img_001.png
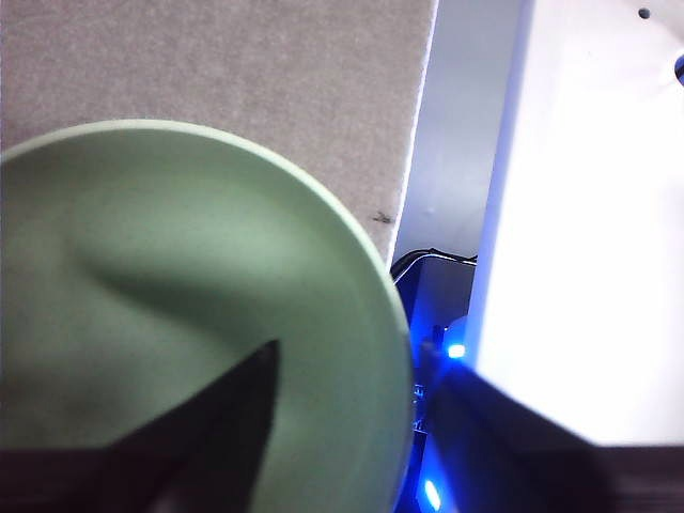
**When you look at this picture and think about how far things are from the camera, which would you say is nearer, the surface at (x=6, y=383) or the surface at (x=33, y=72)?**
surface at (x=6, y=383)

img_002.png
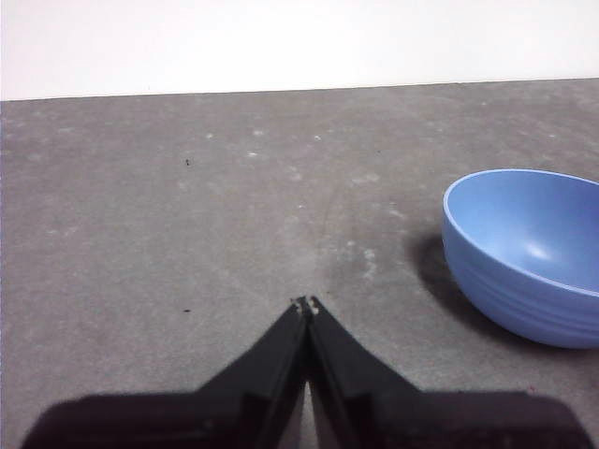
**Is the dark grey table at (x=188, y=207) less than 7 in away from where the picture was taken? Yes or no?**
No

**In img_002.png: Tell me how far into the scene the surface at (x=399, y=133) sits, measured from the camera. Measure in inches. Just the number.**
23.8

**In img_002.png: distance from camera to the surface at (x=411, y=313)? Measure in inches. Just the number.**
11.9

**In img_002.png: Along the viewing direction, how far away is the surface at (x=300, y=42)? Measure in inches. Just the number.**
29.3

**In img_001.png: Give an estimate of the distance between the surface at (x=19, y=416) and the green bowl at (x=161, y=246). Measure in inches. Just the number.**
3.4

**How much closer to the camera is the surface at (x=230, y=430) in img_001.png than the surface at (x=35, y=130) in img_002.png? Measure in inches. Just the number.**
19.0

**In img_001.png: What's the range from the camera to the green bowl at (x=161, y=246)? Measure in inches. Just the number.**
7.1

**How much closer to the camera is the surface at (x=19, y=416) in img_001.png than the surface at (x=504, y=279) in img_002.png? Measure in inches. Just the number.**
2.0

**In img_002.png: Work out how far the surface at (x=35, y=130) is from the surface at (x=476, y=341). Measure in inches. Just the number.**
23.6

